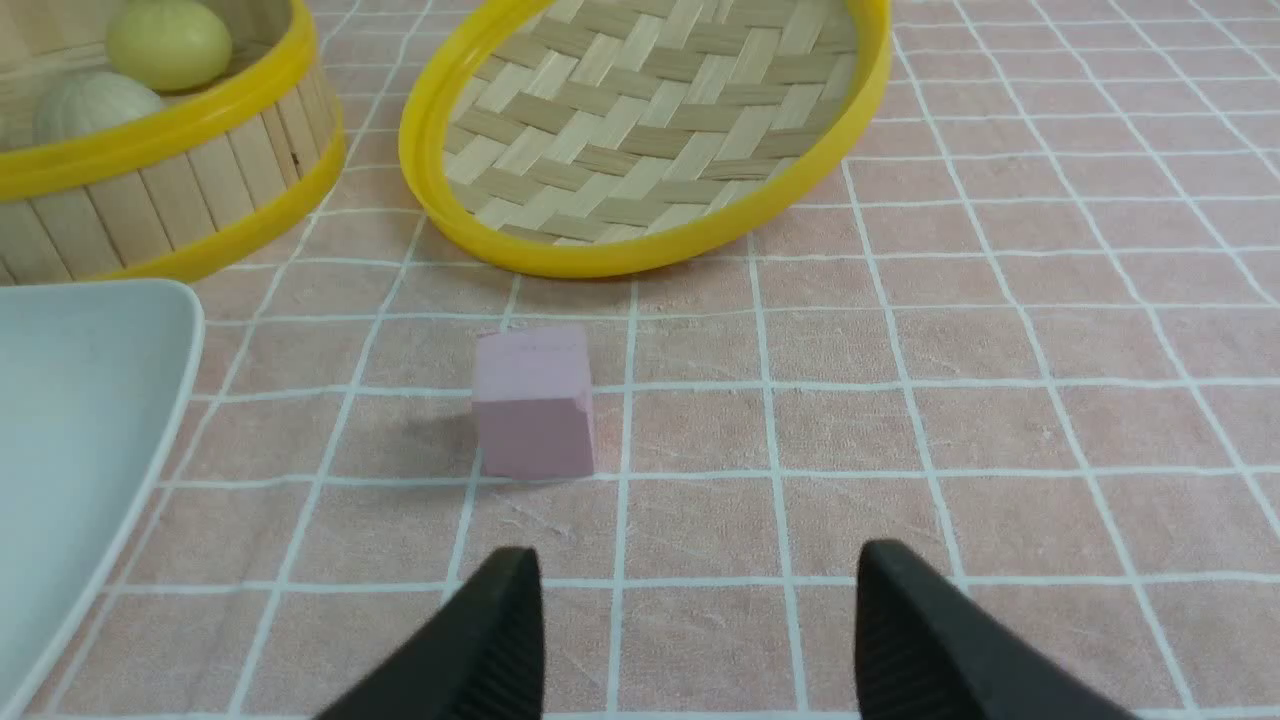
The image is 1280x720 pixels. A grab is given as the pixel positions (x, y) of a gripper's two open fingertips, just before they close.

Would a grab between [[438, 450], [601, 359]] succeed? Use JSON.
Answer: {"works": true}

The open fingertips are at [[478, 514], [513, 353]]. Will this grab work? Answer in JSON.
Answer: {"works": true}

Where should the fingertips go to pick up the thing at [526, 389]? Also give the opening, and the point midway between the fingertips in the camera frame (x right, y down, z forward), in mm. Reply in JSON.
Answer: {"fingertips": [[454, 432], [629, 417]], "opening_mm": 56, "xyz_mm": [-37, 15, 291]}

